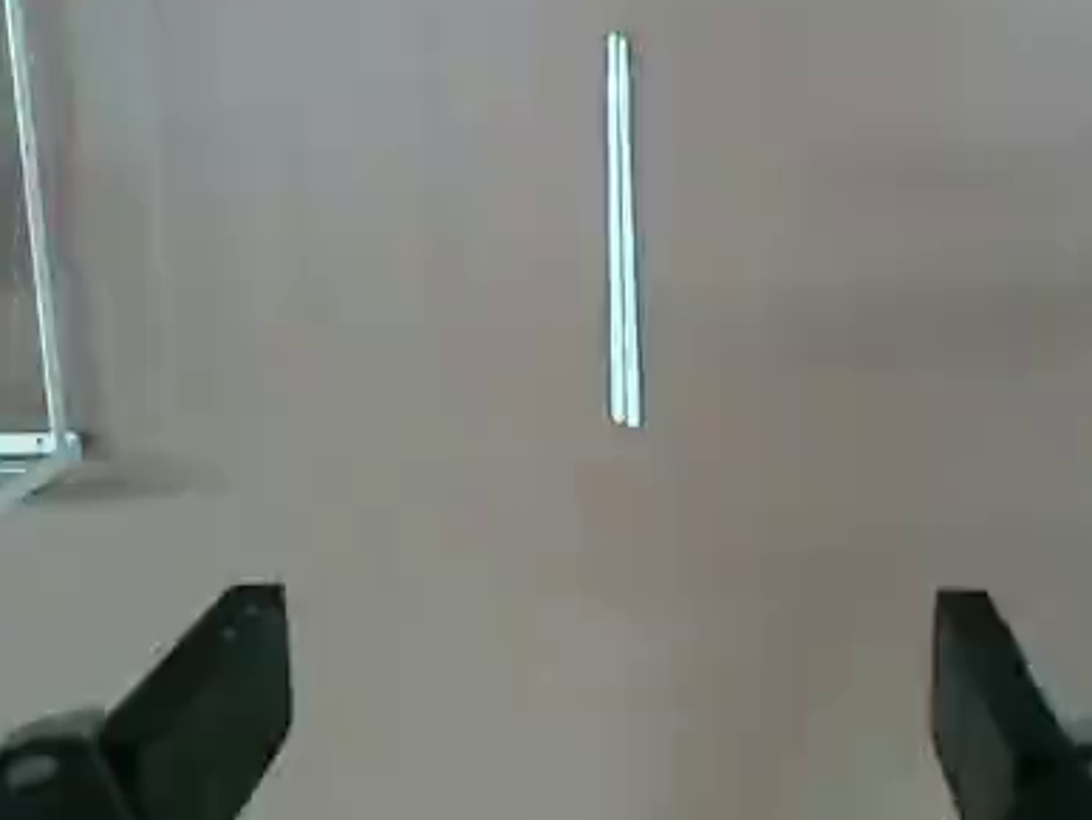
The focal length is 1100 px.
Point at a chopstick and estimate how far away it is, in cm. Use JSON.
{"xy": [620, 233], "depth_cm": 64.2}
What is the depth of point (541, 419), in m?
0.657
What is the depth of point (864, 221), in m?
0.645
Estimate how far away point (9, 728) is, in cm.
67.7
